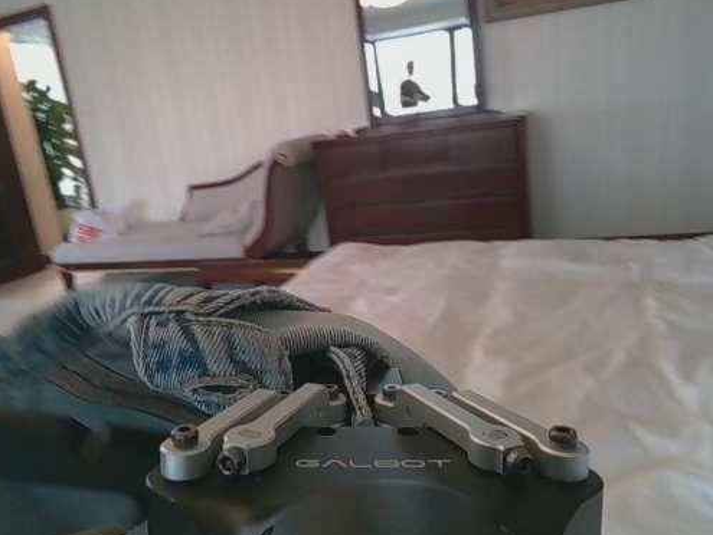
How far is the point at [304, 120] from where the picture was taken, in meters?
Measured from the camera, the point at [304, 120] is 3.668 m away.
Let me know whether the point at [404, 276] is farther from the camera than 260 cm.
no
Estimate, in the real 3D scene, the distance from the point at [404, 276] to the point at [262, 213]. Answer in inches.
The distance from the point at [404, 276] to the point at [262, 213] is 75.4 in.
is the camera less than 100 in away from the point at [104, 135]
no
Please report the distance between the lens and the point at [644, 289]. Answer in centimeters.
The camera sees the point at [644, 289] at a depth of 116.7 cm.
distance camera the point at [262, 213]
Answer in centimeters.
Along the camera's viewing axis, the point at [262, 213] is 314.4 cm out.
